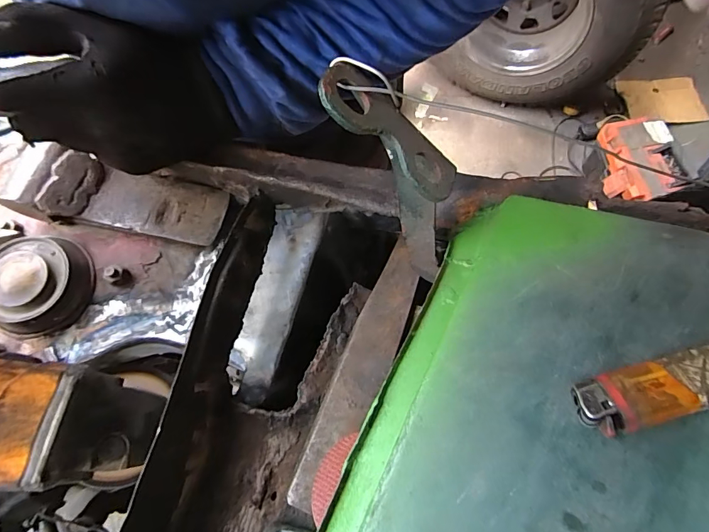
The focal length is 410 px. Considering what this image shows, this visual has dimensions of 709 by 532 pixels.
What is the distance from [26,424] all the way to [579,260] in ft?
1.01

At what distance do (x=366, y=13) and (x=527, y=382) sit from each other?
0.844ft

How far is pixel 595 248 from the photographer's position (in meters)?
0.21

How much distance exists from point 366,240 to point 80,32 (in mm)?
289

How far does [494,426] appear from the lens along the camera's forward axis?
17.9 centimetres

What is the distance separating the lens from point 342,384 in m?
0.33

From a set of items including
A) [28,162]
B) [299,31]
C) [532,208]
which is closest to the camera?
[532,208]

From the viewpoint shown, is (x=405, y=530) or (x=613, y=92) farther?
(x=613, y=92)

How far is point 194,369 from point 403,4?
282 millimetres

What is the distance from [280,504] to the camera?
0.30 m

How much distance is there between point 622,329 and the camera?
0.19 m

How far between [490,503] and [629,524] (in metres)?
0.05

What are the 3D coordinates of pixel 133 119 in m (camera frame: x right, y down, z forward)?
(-0.139, -0.093, 0.263)

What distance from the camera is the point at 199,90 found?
0.949ft

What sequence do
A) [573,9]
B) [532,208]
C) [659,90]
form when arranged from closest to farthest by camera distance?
[532,208], [573,9], [659,90]

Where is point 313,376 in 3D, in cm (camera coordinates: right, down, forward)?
(-3.2, 8.8, 33.0)

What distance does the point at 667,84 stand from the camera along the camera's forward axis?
1.38 meters

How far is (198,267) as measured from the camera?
1.123 feet

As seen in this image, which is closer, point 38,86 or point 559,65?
point 38,86

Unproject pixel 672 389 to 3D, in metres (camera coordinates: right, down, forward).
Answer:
(0.136, 0.053, 0.167)

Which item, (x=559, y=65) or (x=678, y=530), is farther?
(x=559, y=65)

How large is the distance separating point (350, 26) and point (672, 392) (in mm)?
286

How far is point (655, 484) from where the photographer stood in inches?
6.25
